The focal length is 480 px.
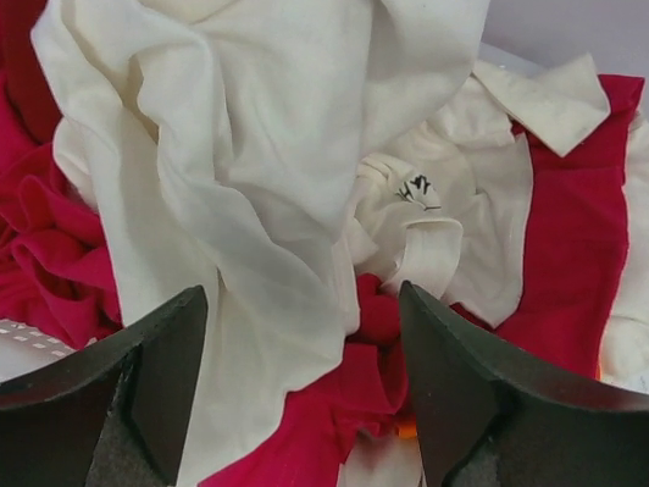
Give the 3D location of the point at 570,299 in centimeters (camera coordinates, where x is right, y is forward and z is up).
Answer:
(11.9, 23.4, -2.7)

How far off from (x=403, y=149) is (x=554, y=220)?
95mm

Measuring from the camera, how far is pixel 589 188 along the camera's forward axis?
0.826ft

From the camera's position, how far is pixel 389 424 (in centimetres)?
21.5

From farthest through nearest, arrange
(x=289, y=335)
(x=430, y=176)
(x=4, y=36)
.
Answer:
(x=430, y=176)
(x=4, y=36)
(x=289, y=335)

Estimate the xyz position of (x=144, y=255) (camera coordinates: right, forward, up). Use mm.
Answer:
(-61, 158, -4)

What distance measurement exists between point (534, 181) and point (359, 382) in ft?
0.53

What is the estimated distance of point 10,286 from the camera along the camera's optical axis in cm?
23.7

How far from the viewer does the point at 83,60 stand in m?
0.15

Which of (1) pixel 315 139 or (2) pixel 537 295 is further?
(2) pixel 537 295

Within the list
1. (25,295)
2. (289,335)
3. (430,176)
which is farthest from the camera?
(430,176)

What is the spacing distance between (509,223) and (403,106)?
10.5cm

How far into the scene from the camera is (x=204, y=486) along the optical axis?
0.20 meters

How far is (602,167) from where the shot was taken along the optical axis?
257 millimetres

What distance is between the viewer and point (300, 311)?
18.0 cm

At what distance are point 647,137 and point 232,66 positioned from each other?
0.764 ft

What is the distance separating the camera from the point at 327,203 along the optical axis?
16.5 centimetres

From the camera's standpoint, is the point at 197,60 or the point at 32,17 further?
the point at 32,17

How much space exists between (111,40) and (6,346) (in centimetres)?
16.2

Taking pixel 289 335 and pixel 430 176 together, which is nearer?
pixel 289 335

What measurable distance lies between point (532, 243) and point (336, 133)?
14.7cm

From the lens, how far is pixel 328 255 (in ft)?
0.59

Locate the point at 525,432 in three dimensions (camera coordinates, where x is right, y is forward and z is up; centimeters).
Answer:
(2.7, 6.5, -2.6)
